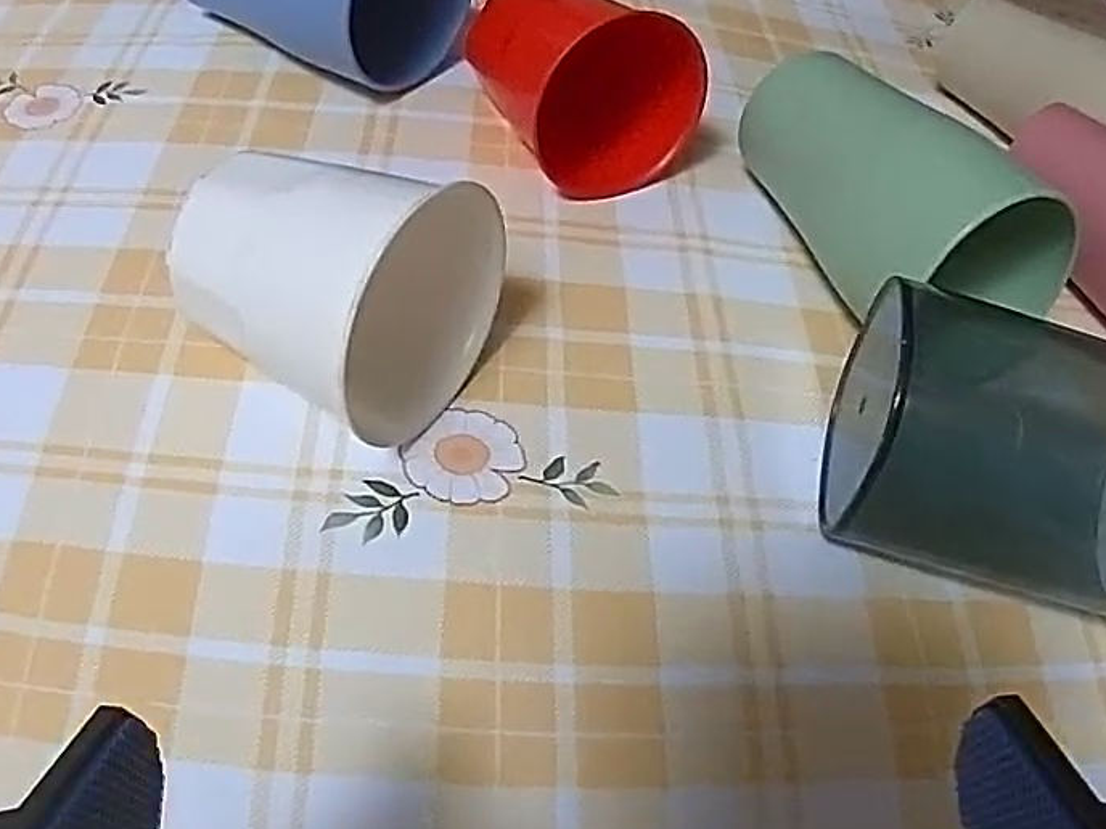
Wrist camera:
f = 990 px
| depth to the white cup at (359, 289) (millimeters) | 199 |
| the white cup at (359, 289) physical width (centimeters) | 5.4 |
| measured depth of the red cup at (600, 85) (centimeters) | 32.5 |
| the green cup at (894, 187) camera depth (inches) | 10.2 |
